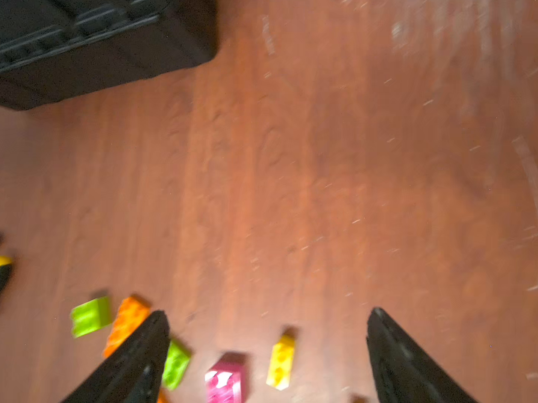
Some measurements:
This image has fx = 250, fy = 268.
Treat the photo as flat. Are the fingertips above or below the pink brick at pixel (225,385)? The fingertips appear above the pink brick at pixel (225,385) in the photo.
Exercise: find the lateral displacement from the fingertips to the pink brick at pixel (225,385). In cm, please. I'd say 4.2 centimetres to the left.
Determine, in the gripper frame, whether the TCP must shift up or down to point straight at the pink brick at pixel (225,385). It's down in the gripper's frame.
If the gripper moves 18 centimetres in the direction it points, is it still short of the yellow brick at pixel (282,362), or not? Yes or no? No.
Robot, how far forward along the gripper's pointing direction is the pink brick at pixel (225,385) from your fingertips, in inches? Close to 2.7 inches.
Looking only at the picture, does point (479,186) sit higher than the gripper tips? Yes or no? Yes.
